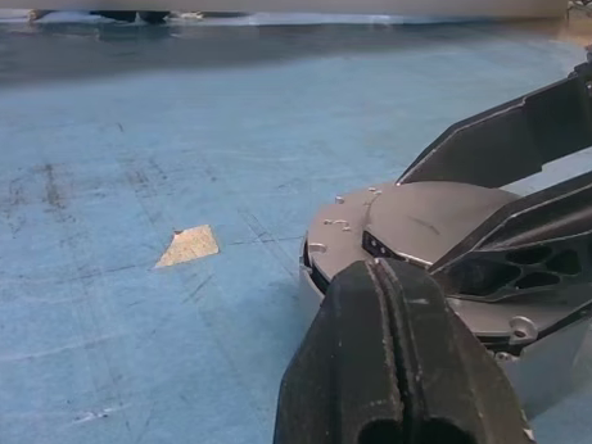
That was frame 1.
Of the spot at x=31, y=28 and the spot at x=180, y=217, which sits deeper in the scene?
the spot at x=31, y=28
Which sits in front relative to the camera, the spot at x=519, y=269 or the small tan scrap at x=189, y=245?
the spot at x=519, y=269
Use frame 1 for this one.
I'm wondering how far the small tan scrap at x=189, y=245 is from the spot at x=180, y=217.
2.7 centimeters
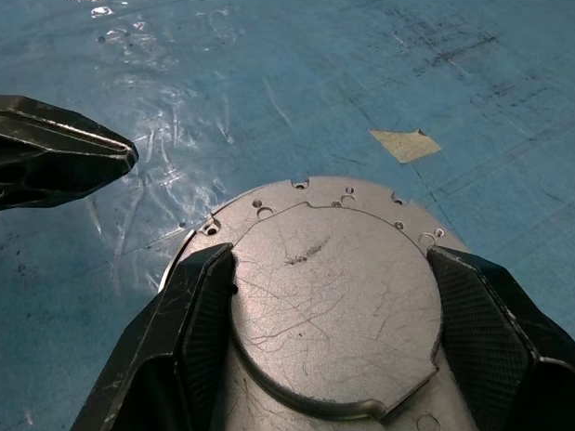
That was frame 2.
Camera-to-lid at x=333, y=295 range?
9.1 centimeters
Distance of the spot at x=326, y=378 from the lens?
7.8 centimeters
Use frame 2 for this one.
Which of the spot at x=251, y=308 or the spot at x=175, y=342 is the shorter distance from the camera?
the spot at x=175, y=342
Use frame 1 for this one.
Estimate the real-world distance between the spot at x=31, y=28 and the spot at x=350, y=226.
58.4 centimeters
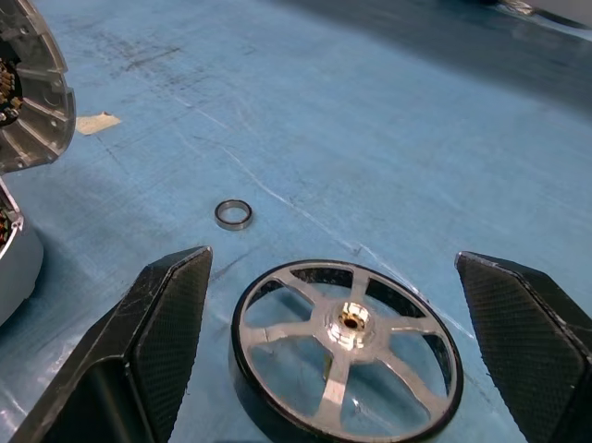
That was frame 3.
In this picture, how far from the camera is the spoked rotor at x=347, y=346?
12.6 centimeters
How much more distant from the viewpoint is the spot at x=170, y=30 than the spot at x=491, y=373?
27.4 centimeters
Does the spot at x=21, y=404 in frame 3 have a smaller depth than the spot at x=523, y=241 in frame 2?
yes
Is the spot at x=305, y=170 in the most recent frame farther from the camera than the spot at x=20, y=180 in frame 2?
yes
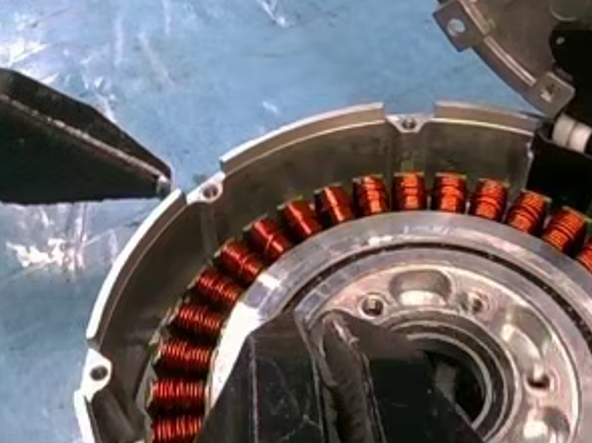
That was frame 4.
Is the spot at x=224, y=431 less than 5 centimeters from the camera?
no
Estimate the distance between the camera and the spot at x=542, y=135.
12.7 centimeters
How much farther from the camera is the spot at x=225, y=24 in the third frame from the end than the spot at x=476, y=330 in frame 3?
16.3 centimeters
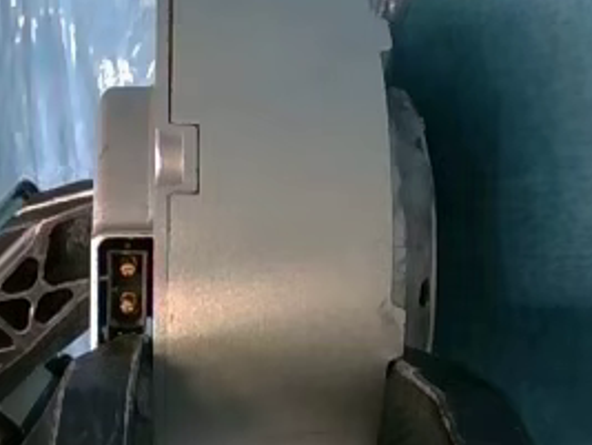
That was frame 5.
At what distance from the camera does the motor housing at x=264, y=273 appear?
9.0 centimeters
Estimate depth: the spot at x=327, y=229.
9.1 centimeters
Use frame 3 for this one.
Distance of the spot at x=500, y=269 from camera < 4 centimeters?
no
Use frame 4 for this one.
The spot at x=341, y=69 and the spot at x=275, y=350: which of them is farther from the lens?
the spot at x=341, y=69
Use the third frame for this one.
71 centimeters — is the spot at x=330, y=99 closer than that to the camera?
yes
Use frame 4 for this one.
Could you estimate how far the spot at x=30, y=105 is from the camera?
12.7 centimeters
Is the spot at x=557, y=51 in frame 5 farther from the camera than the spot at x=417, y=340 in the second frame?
yes
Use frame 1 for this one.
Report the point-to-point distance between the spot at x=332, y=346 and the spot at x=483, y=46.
63.2 centimeters
